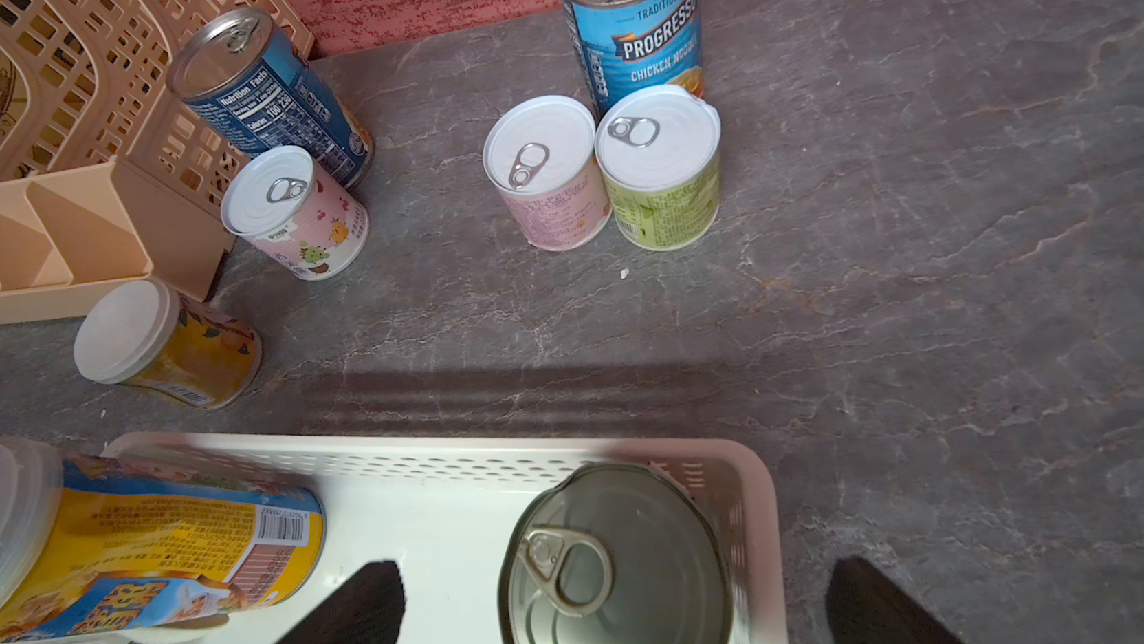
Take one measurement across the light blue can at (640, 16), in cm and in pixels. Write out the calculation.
Real span ≈ 7.9 cm
Edge pixels: (567, 19), (699, 14)
Span in pixels = √((699 - 567)² + (19 - 14)²) = 132 px
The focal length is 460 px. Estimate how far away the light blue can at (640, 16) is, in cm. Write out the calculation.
Distance from the camera = focal length · real span / span in pixels = 460 · 7.9 / 132 = 27.5 cm
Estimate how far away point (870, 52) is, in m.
0.345
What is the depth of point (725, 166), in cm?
33.4
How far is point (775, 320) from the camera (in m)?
0.281
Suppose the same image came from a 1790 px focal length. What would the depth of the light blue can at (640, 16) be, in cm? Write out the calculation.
Distance from the camera = focal length · real span / span in pixels = 1790 · 7.9 / 132 = 107.1 cm
